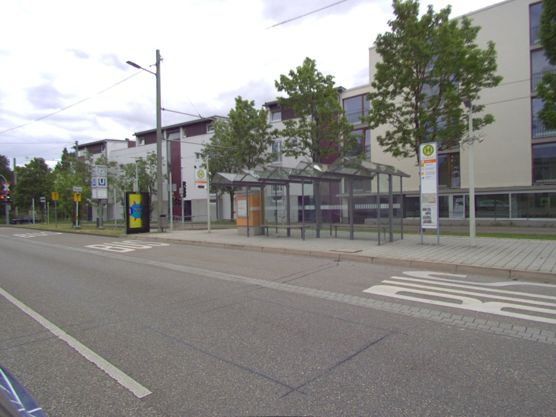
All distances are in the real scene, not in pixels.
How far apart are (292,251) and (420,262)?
3899 mm

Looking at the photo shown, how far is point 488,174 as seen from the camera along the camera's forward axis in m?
21.9

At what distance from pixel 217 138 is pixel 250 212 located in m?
17.6

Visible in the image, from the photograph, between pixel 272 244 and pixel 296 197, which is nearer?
pixel 272 244

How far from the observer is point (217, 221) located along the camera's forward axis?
36.7 m

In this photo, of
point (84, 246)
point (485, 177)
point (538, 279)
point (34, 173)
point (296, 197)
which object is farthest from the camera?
point (34, 173)

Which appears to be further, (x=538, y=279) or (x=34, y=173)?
(x=34, y=173)

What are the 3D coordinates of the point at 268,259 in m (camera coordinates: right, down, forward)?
(-0.29, 1.44, 10.08)

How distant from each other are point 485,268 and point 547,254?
2448mm

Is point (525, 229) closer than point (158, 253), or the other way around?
point (158, 253)

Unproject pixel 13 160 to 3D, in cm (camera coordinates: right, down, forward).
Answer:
(-4991, -887, 6587)

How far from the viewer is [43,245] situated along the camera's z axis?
17098 mm

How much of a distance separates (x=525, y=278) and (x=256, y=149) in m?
23.0

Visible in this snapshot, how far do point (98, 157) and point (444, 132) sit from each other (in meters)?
46.7

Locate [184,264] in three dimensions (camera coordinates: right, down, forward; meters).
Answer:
(-2.66, 1.56, 9.89)

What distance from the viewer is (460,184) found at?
75.4 ft

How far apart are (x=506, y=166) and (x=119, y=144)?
153 feet

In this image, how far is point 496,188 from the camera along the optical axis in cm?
2046

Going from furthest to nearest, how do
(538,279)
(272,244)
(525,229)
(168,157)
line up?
(168,157)
(525,229)
(272,244)
(538,279)

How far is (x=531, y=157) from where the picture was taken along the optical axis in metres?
20.4

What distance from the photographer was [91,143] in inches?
1952

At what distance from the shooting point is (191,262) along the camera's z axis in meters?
10.2

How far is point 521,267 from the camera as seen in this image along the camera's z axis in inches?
278
